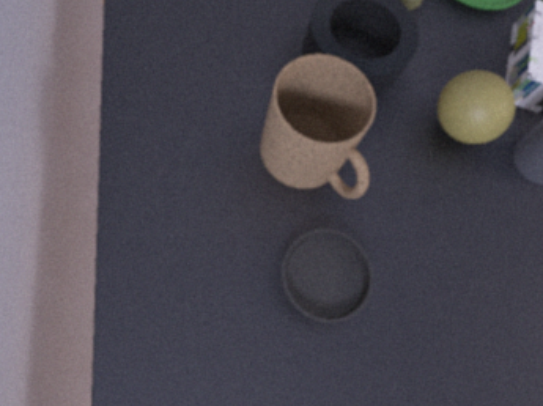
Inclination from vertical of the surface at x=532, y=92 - 0°
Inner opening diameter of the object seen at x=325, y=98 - 8 cm
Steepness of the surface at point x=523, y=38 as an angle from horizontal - 90°
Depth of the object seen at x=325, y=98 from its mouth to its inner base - 10 cm
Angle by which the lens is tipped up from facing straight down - 21°
